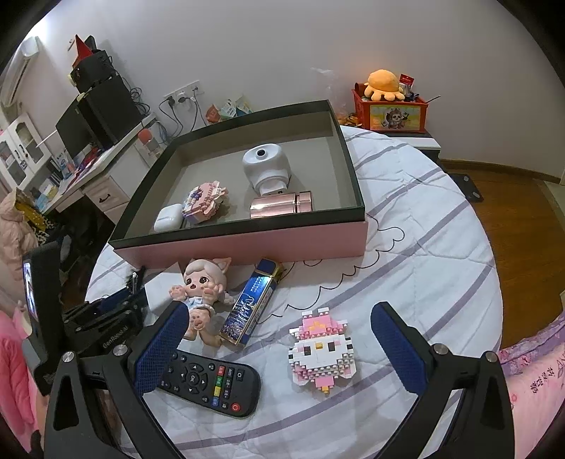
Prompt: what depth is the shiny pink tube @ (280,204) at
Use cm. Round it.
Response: 18 centimetres.

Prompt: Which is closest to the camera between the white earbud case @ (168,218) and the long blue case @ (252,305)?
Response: The long blue case.

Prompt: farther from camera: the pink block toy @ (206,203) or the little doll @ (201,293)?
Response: The pink block toy.

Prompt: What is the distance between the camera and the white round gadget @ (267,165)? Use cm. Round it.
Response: 22 centimetres.

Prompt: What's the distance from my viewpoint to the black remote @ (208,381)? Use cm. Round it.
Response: 14 centimetres.

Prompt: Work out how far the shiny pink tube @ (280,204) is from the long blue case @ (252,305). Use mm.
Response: 84 millimetres.

